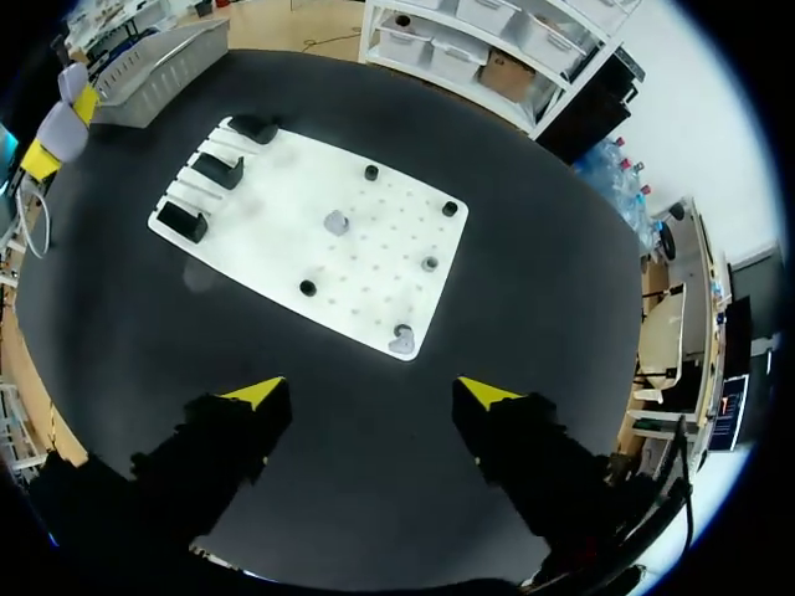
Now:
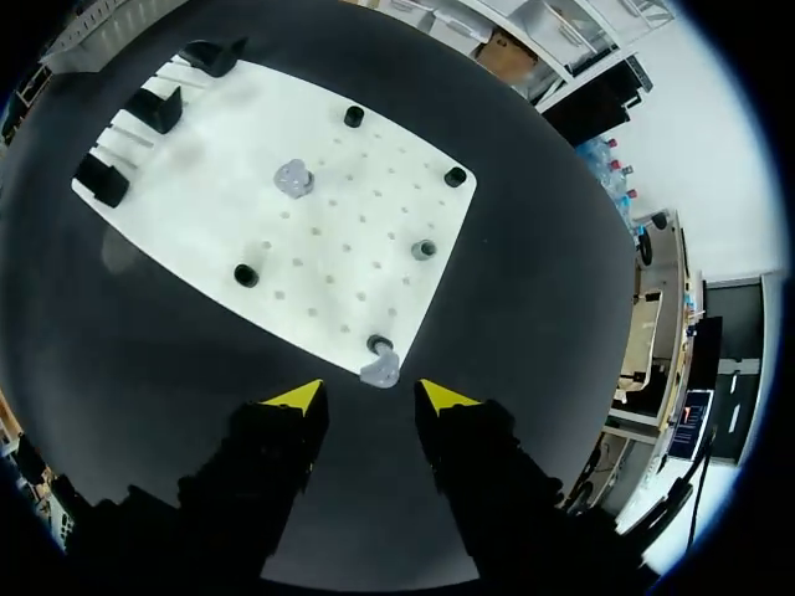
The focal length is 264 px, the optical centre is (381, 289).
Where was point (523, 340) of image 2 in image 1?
[521, 329]
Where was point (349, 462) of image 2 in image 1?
[384, 428]
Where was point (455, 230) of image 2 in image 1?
[453, 248]
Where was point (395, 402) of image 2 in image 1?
[418, 378]
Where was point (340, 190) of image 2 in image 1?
[367, 228]
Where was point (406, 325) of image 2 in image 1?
[421, 317]
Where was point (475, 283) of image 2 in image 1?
[473, 286]
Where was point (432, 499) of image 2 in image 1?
[455, 469]
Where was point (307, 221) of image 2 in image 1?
[347, 251]
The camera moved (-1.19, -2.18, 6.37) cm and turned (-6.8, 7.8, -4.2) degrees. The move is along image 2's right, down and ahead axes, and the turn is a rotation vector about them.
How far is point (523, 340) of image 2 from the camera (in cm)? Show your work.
Same point in image 1: (521, 329)
Lens distortion: too large to triangulate
Depth ≈ 18.8 cm
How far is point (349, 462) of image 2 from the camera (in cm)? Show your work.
Same point in image 1: (384, 428)
Lens distortion: too large to triangulate
Depth ≈ 14.2 cm
